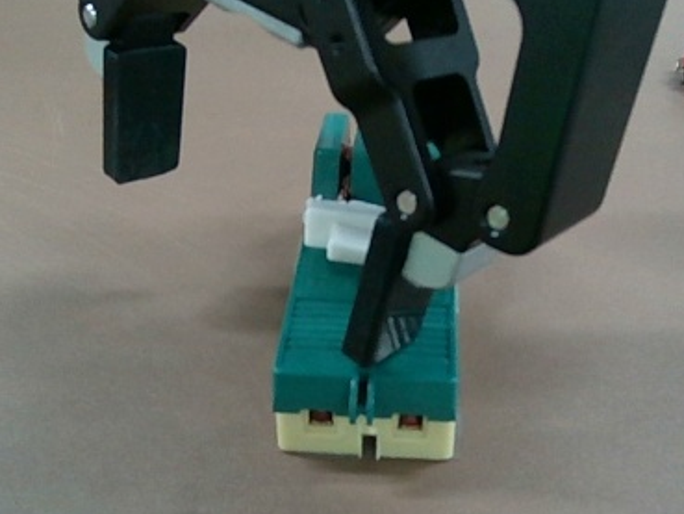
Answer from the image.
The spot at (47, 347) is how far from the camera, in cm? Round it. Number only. 22
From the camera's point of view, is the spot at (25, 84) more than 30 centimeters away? yes
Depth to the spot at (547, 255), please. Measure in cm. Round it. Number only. 25
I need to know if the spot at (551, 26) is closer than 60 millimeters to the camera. no
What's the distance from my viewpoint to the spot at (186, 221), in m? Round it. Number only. 0.27
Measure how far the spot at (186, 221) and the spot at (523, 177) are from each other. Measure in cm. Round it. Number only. 17
